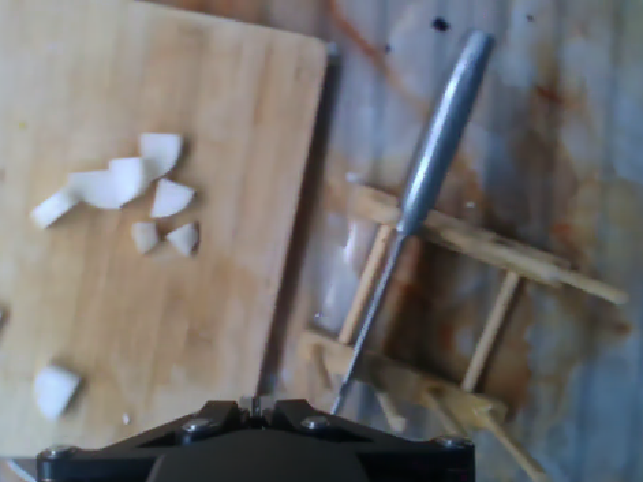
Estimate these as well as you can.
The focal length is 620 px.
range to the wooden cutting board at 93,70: 41 cm.
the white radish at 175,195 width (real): 2 cm.
